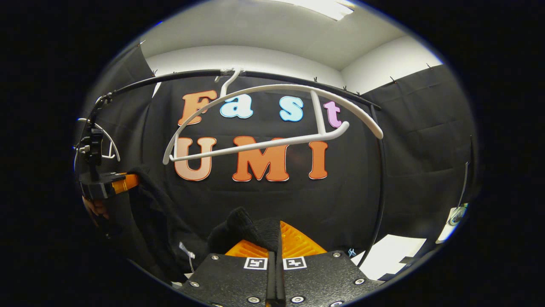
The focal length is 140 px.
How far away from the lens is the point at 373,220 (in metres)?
0.935

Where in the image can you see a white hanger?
(272, 119)

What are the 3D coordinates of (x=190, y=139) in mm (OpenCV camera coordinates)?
(-557, -134, 791)

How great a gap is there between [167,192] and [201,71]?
938 mm

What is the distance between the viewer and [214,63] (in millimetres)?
1227

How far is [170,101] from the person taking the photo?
0.757 metres

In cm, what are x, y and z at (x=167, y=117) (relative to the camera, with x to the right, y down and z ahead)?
(-78.7, -32.7, 75.0)

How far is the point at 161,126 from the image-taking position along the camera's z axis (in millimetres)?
728

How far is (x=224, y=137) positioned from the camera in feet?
2.826

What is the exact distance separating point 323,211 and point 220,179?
0.820 m

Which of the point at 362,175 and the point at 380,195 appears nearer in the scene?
the point at 380,195

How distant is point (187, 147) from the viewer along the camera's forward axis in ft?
2.558

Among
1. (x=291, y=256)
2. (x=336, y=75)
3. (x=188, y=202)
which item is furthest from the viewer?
(x=336, y=75)

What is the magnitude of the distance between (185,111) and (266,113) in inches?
24.14

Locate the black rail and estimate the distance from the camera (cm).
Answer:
(178, 76), 18.2 cm

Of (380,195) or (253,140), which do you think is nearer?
(380,195)

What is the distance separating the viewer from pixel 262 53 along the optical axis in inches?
61.16

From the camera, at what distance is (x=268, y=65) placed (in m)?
1.571

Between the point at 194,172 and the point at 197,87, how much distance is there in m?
0.766
